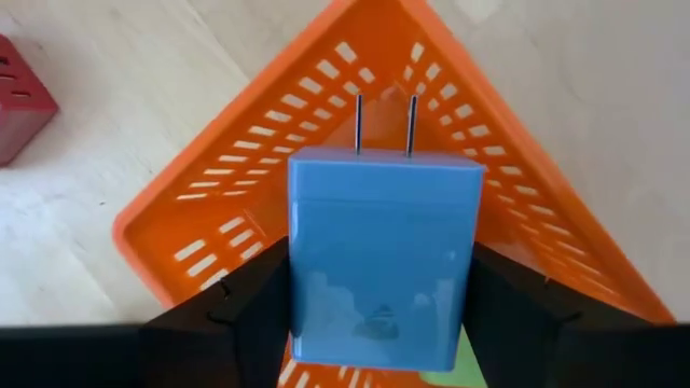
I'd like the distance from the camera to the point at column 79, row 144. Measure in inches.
6.8 in
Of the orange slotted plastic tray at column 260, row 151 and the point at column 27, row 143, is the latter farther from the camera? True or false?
True
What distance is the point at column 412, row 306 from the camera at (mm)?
82 mm
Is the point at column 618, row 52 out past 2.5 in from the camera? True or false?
True
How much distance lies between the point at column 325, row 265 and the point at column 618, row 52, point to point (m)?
0.125 m
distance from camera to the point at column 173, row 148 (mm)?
163 mm
